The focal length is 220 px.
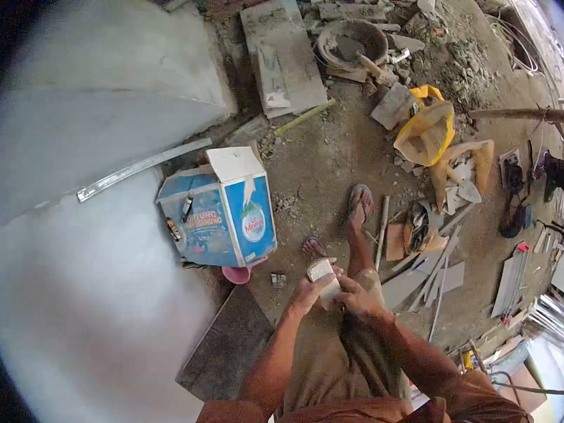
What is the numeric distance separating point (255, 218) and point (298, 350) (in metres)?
0.498

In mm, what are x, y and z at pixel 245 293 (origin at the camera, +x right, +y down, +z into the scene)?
(-205, 441, 1115)

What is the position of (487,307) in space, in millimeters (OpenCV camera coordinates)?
(1504, 713, 927)

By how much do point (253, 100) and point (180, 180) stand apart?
454mm

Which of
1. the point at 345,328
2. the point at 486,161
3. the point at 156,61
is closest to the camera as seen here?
the point at 156,61

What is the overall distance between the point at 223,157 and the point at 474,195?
1.087 metres

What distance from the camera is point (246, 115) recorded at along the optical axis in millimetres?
899

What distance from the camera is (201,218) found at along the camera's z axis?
0.725 meters

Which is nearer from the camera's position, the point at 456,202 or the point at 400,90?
the point at 400,90

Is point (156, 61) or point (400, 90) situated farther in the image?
point (400, 90)

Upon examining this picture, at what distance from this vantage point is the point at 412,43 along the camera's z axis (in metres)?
0.580

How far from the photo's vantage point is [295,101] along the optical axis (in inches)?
31.12

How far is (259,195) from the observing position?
0.855 metres

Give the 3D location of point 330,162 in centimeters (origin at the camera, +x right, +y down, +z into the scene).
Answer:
(20.4, -20.9, 88.7)

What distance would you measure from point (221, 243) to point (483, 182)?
122.6cm

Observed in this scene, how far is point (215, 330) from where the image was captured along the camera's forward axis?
874mm

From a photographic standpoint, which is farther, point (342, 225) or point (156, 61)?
point (342, 225)

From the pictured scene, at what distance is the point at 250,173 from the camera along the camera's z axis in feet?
2.614

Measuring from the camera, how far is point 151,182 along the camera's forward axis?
0.862m

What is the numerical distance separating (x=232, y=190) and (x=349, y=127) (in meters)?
0.534

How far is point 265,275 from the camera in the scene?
1.136m

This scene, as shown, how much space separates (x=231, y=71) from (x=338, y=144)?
586mm

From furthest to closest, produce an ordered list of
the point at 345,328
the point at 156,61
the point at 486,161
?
the point at 486,161, the point at 345,328, the point at 156,61
